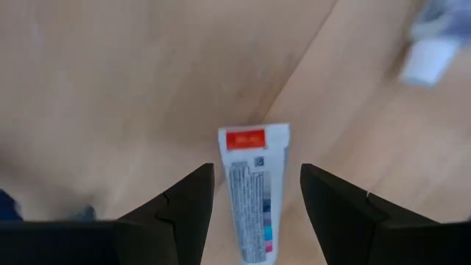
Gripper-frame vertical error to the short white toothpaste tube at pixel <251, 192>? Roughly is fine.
16 millimetres down
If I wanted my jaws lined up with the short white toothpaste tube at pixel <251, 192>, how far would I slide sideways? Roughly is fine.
3 millimetres left
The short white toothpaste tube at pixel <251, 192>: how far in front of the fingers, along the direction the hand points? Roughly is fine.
10 millimetres
